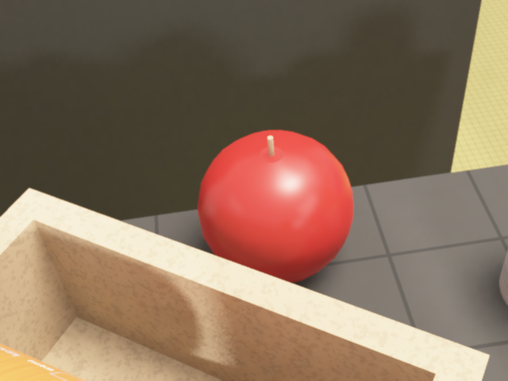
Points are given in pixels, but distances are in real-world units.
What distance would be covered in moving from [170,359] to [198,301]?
63mm

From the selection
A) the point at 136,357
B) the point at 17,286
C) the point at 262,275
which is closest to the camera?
the point at 262,275

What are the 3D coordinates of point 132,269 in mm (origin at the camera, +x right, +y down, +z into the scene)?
(-49, 32, 282)

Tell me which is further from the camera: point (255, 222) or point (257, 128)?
point (257, 128)

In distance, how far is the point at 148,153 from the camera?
0.762 metres

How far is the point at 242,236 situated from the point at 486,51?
1708mm

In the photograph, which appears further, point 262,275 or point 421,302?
point 421,302

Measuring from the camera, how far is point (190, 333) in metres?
0.298

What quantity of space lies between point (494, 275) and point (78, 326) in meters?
0.207

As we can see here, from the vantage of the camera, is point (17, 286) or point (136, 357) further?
point (136, 357)

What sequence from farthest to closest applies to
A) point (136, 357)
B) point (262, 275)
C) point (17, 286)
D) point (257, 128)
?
point (257, 128)
point (136, 357)
point (17, 286)
point (262, 275)

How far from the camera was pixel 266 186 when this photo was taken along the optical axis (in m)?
0.309

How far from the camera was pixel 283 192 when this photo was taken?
0.308 meters

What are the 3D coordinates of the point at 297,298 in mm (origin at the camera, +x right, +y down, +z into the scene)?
(16, 40, 256)

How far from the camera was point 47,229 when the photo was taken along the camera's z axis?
29.4cm

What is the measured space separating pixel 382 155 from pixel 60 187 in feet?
1.204

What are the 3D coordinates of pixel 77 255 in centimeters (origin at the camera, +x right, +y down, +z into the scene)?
(-7.5, 2.7, 29.7)

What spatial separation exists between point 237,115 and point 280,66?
0.073 m

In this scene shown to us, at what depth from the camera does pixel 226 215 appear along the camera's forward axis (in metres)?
0.314

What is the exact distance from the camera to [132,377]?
1.048 feet

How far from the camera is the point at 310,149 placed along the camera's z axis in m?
0.325

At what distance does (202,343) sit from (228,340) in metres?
0.018

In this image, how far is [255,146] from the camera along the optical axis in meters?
0.325
